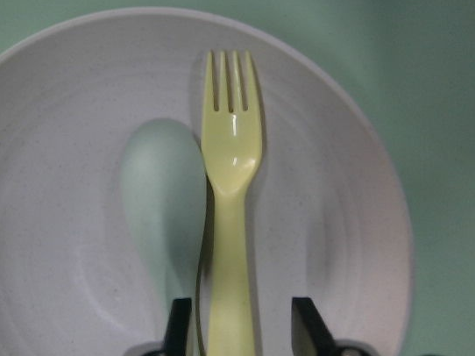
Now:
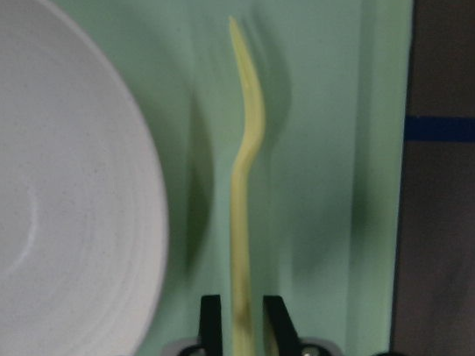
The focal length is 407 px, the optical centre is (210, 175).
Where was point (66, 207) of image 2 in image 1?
[270, 246]
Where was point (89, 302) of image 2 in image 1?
hidden
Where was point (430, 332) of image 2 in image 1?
out of view
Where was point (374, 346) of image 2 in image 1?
out of view
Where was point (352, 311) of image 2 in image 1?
out of view
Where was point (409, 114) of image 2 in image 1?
out of view
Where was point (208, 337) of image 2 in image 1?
on the gripper
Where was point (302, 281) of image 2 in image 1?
out of view
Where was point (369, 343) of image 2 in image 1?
out of view
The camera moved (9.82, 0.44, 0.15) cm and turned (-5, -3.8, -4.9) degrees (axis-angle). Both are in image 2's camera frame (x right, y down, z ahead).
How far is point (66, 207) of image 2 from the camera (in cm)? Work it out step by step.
Match in image 1: (270, 246)
Lens distortion: small
Without the rotation = (270, 246) rotated by (5, 3.8, 4.9) degrees = (292, 216)
Parallax in x = 292 - 66 = 226 px
Pixels from centre = 292 - 210 = 82 px
Depth = (focal length · move right - pixels from centre · move ahead) / parallax = (407 · 9.82 - 82 · 0.15) / 226 = (3996.74 - 12.3) / 226 = 3984.44 / 226 = 17.6 cm
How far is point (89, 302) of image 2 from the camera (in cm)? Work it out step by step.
Match in image 1: hidden, so can't triangulate
Depth by eye ≈ 18.0 cm
